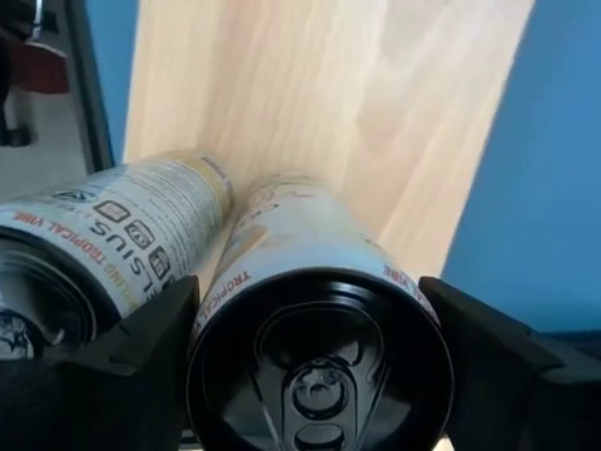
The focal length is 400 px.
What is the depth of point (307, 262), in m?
0.078
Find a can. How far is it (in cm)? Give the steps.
Position in the image: (322, 375)
Opposite edges: (198, 313), (435, 313)
Apparent size = 435 - 198 = 237 px
Physical size ≈ 4.7 cm
Depth = focal length × physical size / apparent size = 400 × 4.7 / 237 = 7.9 cm
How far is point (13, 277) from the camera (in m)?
0.080
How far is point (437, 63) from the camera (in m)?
0.203
